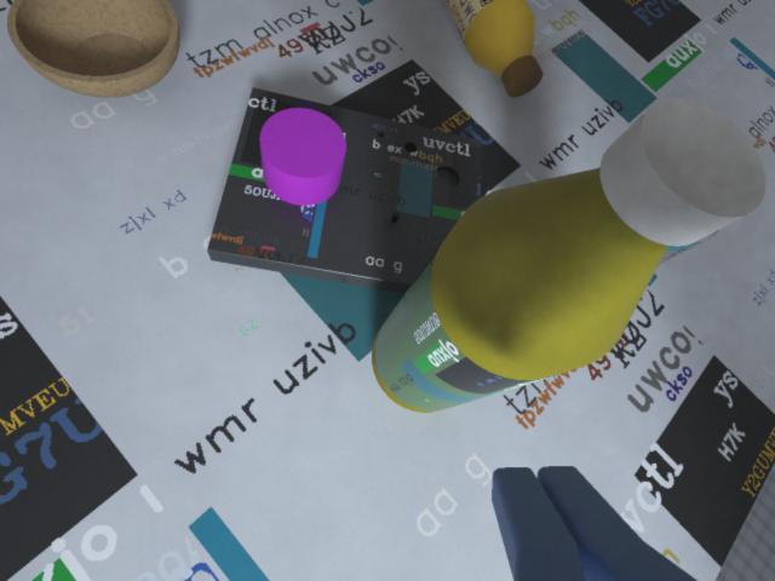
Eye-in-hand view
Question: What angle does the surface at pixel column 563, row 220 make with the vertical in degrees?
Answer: About 26°

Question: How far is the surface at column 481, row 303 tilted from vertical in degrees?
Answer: About 26°

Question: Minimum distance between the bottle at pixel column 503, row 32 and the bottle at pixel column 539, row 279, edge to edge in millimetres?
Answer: About 193 mm

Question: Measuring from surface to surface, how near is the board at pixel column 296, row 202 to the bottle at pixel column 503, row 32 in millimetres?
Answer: About 53 mm

